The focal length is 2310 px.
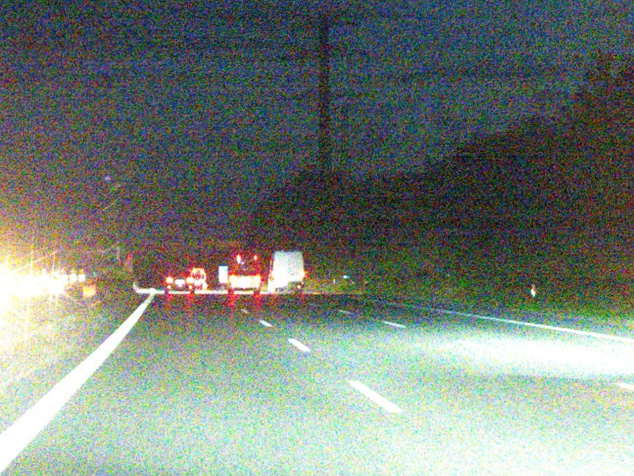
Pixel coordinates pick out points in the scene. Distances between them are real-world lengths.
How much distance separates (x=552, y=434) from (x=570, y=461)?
277 cm

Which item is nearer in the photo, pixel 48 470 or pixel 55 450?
pixel 48 470

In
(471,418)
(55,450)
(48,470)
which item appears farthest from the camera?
(471,418)

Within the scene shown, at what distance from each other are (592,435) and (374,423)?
2.33m

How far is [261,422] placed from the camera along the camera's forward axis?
22052 mm

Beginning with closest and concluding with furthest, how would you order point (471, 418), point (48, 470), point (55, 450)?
point (48, 470), point (55, 450), point (471, 418)

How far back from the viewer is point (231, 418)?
73.8ft

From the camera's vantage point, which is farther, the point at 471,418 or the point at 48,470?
the point at 471,418

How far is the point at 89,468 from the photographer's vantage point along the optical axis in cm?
1686

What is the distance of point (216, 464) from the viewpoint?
1741 cm

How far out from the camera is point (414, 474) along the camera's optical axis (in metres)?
16.6

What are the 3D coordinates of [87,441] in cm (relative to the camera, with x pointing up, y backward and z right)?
(-168, -1919, -191)

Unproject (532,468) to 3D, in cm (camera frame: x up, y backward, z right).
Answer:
(-171, -1730, 161)

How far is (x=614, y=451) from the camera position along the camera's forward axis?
18.9 m

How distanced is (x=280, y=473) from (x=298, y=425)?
15.8 feet

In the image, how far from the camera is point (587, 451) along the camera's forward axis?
19212 millimetres

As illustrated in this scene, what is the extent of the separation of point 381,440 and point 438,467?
2313 millimetres

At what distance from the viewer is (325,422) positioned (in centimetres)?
2210

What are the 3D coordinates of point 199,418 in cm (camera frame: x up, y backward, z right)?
(-173, -2233, -114)

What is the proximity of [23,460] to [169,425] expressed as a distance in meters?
3.91

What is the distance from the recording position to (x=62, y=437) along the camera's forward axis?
19.8 meters

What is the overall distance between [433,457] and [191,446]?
82.0 inches
